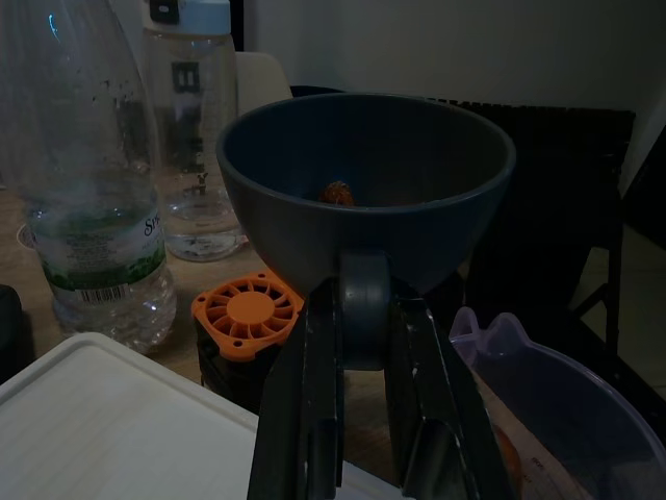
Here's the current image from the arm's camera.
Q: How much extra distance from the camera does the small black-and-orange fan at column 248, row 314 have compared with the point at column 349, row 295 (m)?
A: 0.151
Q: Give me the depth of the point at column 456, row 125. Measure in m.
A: 0.167
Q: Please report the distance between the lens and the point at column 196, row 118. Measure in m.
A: 0.349
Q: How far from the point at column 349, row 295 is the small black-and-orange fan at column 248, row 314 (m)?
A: 0.163
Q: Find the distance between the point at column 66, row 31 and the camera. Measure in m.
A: 0.201
